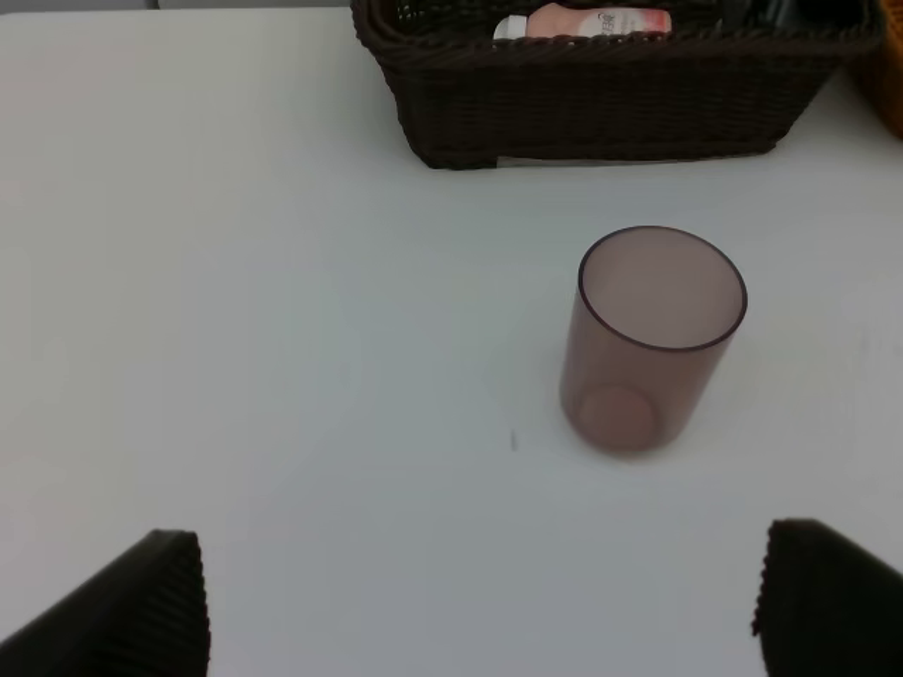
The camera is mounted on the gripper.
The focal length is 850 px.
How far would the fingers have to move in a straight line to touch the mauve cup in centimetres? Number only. 28.7
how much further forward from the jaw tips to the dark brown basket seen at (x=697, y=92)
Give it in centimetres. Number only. 40.5
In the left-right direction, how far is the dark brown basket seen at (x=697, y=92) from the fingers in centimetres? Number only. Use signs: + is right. +13.5
